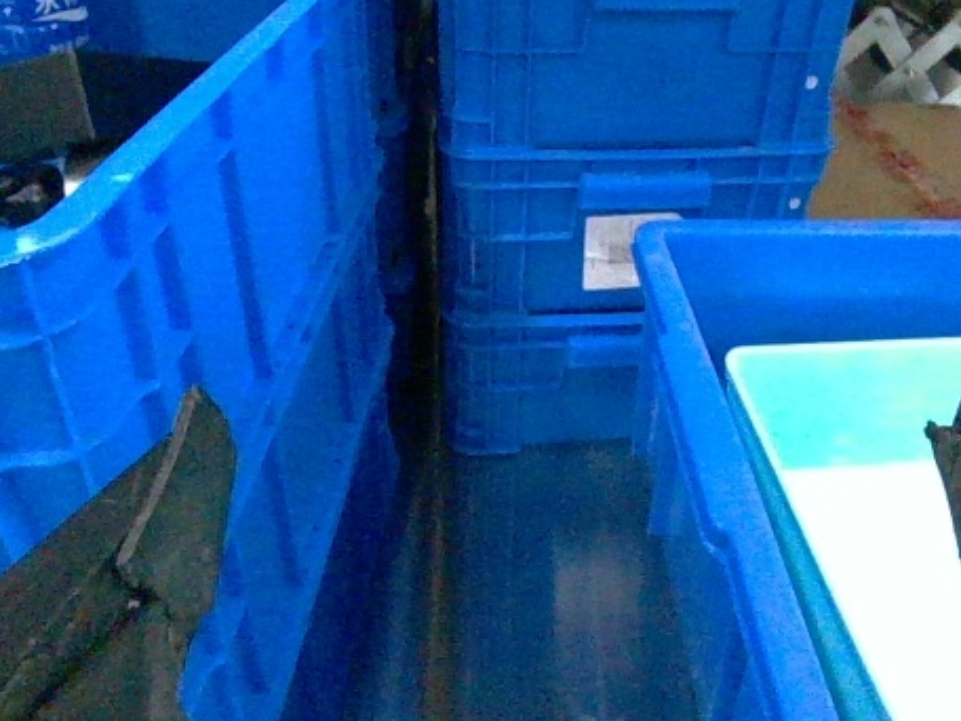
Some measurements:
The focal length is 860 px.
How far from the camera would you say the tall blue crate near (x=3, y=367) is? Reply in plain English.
24.2 cm.
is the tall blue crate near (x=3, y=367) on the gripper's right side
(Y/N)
N
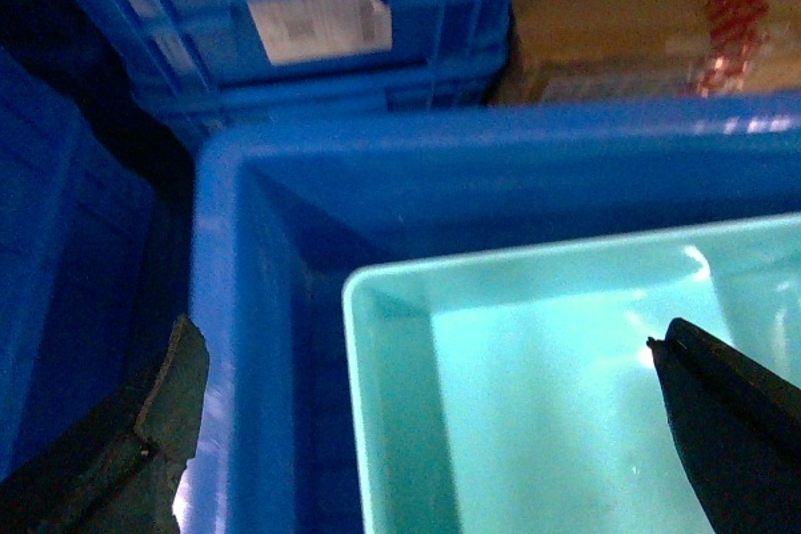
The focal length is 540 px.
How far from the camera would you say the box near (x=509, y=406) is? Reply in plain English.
34.2 cm.
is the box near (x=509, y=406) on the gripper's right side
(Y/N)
Y
